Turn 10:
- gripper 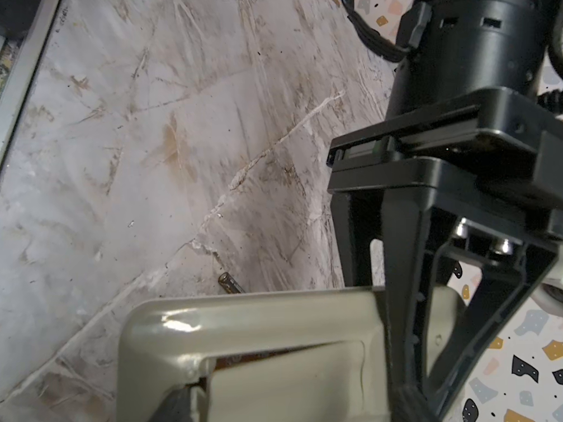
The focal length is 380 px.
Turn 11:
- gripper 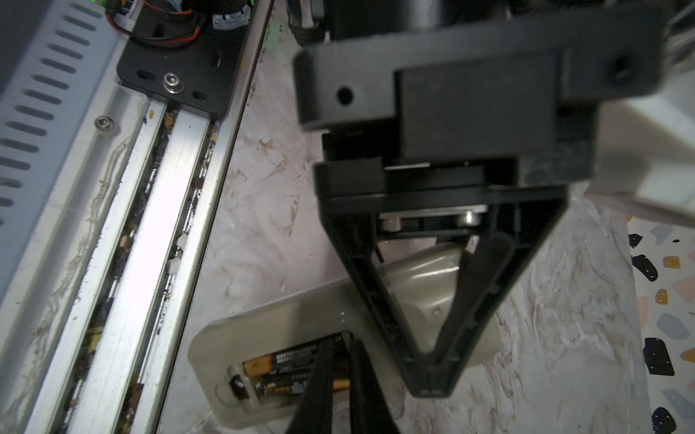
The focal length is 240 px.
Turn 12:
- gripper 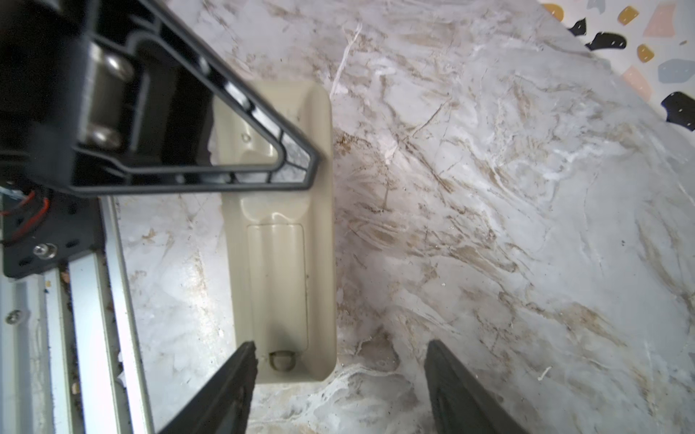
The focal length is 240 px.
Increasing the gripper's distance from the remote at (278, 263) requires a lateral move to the right.
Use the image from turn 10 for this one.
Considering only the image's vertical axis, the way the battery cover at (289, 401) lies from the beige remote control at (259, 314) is down.
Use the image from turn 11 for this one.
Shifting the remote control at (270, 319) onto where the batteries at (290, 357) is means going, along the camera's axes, 0.8 centimeters right, 1.4 centimeters down and 0.2 centimeters back.
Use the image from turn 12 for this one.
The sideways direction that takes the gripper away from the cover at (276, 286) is right.
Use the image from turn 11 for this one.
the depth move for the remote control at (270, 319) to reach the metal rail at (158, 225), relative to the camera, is farther
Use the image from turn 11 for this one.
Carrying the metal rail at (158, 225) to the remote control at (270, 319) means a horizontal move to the right in the frame.
